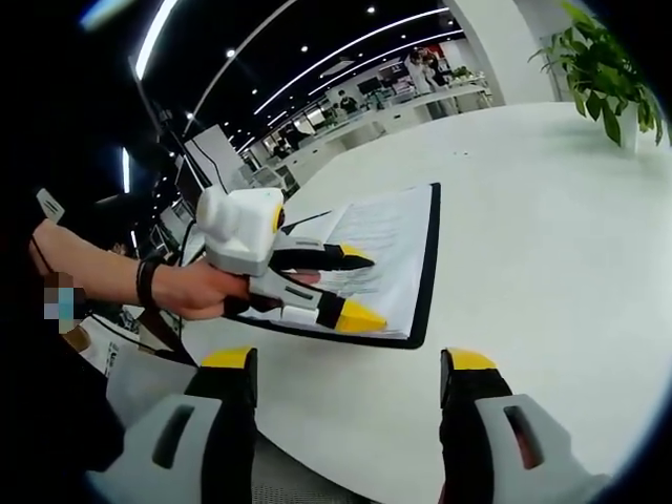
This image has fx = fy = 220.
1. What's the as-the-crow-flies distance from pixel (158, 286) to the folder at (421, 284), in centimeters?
29 cm
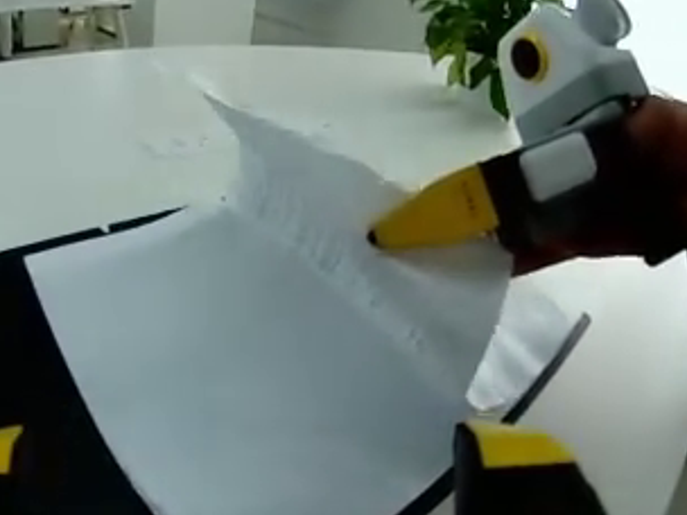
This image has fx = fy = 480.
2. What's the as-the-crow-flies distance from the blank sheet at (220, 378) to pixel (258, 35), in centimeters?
386 cm
